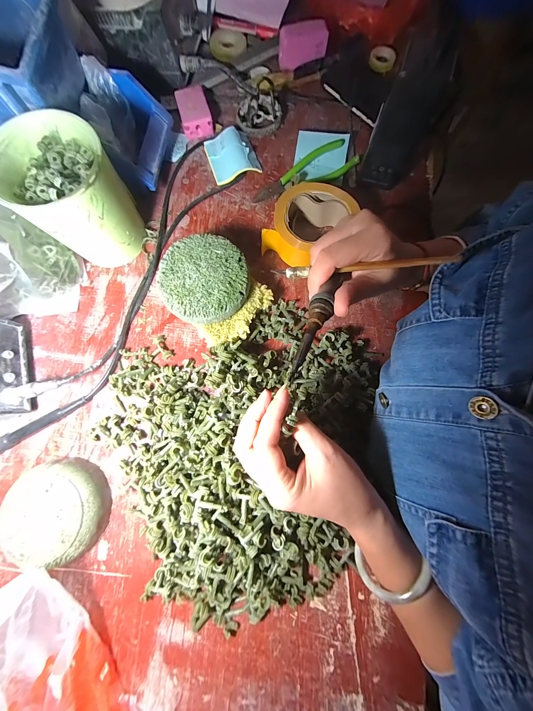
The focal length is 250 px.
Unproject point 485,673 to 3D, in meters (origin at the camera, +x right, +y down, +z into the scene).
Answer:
(0.149, 0.217, 0.171)

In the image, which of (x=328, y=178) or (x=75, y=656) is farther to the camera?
(x=328, y=178)

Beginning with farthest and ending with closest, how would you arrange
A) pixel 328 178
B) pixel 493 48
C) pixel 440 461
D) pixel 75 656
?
pixel 493 48, pixel 328 178, pixel 75 656, pixel 440 461

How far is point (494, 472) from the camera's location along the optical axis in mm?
166

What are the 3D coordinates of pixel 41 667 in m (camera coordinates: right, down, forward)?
(-0.219, 0.303, 0.244)

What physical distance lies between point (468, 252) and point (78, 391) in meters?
0.459

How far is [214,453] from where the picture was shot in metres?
0.259

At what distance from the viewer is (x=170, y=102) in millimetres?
411

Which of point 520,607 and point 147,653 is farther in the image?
point 147,653

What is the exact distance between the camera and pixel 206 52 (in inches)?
16.88

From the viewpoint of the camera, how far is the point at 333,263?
0.701 feet

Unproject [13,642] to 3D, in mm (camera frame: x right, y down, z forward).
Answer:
(-238, 270, 237)

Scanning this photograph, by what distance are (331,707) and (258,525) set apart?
205mm

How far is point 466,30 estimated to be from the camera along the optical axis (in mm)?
589

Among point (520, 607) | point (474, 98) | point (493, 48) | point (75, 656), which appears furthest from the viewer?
point (474, 98)

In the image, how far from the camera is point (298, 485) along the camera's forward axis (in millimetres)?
190

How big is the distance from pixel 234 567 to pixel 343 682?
0.171 meters

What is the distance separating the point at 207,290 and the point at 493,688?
1.249 feet

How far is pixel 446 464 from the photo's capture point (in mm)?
188

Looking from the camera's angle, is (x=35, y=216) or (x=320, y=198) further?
(x=320, y=198)

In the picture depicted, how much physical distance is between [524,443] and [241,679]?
35.9cm

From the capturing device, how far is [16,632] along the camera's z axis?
0.238 meters

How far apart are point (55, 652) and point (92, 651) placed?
0.038 metres
